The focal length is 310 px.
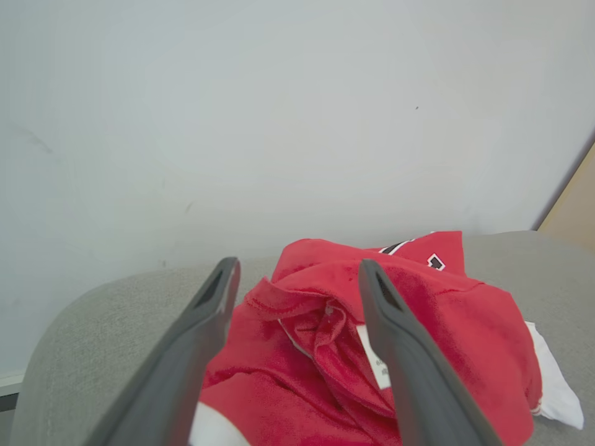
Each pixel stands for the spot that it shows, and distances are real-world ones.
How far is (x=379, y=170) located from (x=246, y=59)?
28.6 centimetres

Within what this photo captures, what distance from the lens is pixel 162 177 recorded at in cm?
39.5

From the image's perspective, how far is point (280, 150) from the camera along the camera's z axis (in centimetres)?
44.6

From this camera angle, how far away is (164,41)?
0.33 m

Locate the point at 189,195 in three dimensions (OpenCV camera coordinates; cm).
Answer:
(-15.0, -3.8, 42.3)

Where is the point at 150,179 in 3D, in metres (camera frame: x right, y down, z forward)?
(-0.187, -0.054, 0.390)

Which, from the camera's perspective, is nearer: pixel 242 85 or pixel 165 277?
pixel 165 277

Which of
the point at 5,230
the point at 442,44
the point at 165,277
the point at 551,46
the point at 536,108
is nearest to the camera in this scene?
the point at 165,277

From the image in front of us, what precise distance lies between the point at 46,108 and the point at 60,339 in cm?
23.2

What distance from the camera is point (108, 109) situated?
335 millimetres

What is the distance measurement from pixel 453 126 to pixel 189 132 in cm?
46.0

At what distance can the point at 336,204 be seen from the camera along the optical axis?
0.55 meters

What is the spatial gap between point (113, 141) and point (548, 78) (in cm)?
78.0

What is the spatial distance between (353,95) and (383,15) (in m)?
0.10

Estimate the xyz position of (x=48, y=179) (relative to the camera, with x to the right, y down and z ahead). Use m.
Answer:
(-0.282, -0.049, 0.341)

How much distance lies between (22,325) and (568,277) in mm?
770

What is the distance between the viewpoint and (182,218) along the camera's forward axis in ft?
1.43

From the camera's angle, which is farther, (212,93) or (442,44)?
(442,44)

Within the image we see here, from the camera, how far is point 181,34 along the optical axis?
0.33 meters

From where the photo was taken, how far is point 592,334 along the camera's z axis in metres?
0.29

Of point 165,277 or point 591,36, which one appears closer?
point 165,277

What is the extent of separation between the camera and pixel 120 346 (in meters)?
0.22

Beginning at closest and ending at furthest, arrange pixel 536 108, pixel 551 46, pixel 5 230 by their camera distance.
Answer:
pixel 5 230 < pixel 551 46 < pixel 536 108
